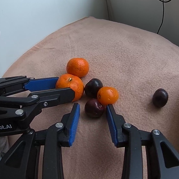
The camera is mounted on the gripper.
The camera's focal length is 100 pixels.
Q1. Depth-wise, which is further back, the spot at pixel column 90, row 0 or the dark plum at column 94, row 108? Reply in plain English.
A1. Between the dark plum at column 94, row 108 and the spot at pixel column 90, row 0, the one that lies farther from the camera is the spot at pixel column 90, row 0.

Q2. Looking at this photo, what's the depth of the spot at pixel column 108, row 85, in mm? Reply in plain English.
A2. Along the camera's viewing axis, the spot at pixel column 108, row 85 is 147mm out.

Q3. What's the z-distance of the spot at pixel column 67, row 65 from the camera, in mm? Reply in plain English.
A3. Along the camera's viewing axis, the spot at pixel column 67, row 65 is 154mm out.

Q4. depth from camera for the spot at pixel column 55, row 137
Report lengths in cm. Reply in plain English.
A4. Measured from the camera, the spot at pixel column 55, row 137 is 6.6cm away.

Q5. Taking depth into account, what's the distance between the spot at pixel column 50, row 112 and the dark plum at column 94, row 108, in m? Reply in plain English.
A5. The estimated distance from the dark plum at column 94, row 108 to the spot at pixel column 50, row 112 is 0.071m.

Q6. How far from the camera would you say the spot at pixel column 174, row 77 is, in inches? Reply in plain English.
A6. Seen from the camera, the spot at pixel column 174, row 77 lies at a depth of 4.8in.

